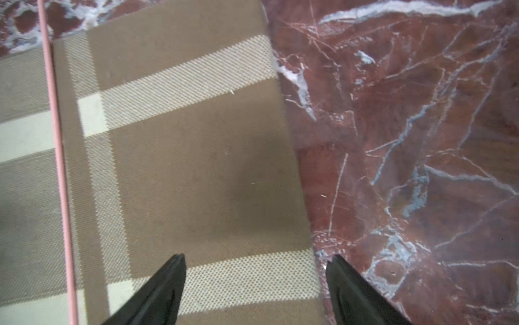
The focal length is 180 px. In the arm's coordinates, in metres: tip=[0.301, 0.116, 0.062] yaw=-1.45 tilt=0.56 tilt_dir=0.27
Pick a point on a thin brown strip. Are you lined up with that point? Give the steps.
Thin brown strip: at (179, 31)
Spot straight below the gripper: (261, 236)
Gap right in the image ~ -0.070 m
Gap up in the image ~ 0.157 m
Image right, in the arm's axes = (cos(yaw), sin(yaw)) = (cos(-1.45), sin(-1.45)) = (0.121, -0.993)
Image up, in the arm's axes = (-sin(yaw), cos(yaw)) = (0.993, 0.121)
Move = gap right * image right + gap up * image up = -0.070 * (0.121, -0.993) + 0.157 * (0.993, 0.121) = (0.147, 0.089) m
New position = tip + move = (0.301, 0.116) + (0.147, 0.089) = (0.448, 0.205) m
Distance to move = sqrt(0.147**2 + 0.089**2) = 0.172 m
Lined up (within 0.02 m)? 0.172 >= 0.02, so no
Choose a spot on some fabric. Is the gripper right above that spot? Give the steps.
Fabric: at (182, 177)
Spot straight below the gripper: (261, 236)
Gap right in the image ~ -0.064 m
Gap up in the image ~ 0.042 m
Image right, in the arm's axes = (cos(yaw), sin(yaw)) = (cos(-1.45), sin(-1.45)) = (0.121, -0.993)
Image up, in the arm's axes = (-sin(yaw), cos(yaw)) = (0.993, 0.121)
Move = gap right * image right + gap up * image up = -0.064 * (0.121, -0.993) + 0.042 * (0.993, 0.121) = (0.034, 0.069) m
New position = tip + move = (0.301, 0.116) + (0.034, 0.069) = (0.335, 0.185) m
Distance to move = sqrt(0.034**2 + 0.069**2) = 0.077 m
Lined up (within 0.02 m)? 0.077 >= 0.02, so no
